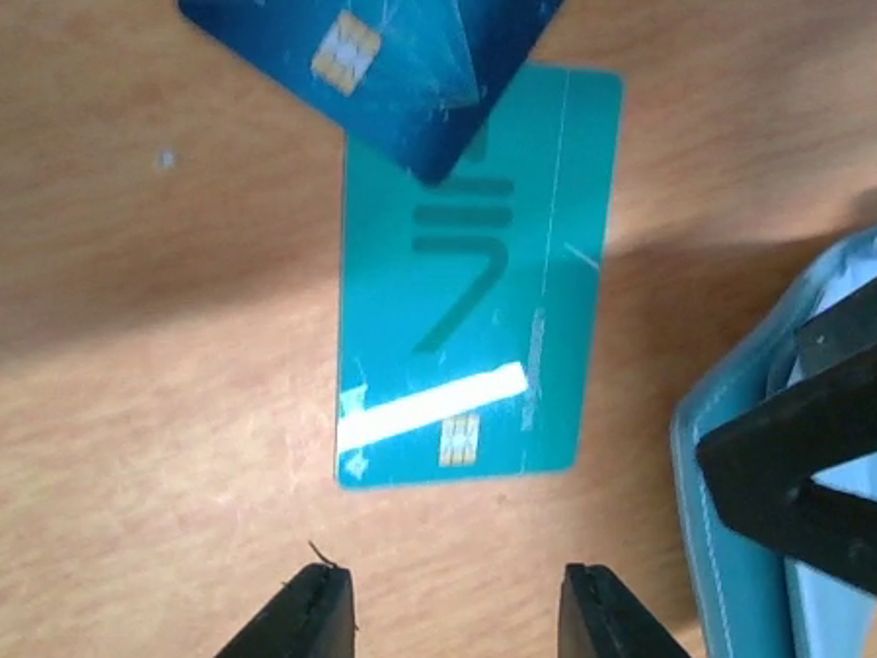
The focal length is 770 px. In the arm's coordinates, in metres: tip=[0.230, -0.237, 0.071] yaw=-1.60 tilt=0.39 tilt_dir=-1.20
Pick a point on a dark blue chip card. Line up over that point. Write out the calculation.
Dark blue chip card: pixel (400, 12)
Where the gripper would land: (349, 418)
Gap right in the image ~ 0.011 m
Gap up in the image ~ 0.075 m
Image right, in the arm's axes = (cos(yaw), sin(yaw)) = (cos(-1.60), sin(-1.60)) = (-0.029, -1.000)
Image up, in the arm's axes = (-sin(yaw), cos(yaw)) = (1.000, -0.029)
Move = gap right * image right + gap up * image up = 0.011 * (-0.029, -1.000) + 0.075 * (1.000, -0.029) = (0.075, -0.013) m
Target = tip + move = (0.230, -0.237) + (0.075, -0.013) = (0.305, -0.250) m
Distance to move = sqrt(0.075**2 + (-0.013)**2) = 0.076 m
Lined up before moving (within 0.02 m)? 0.076 >= 0.02, so no
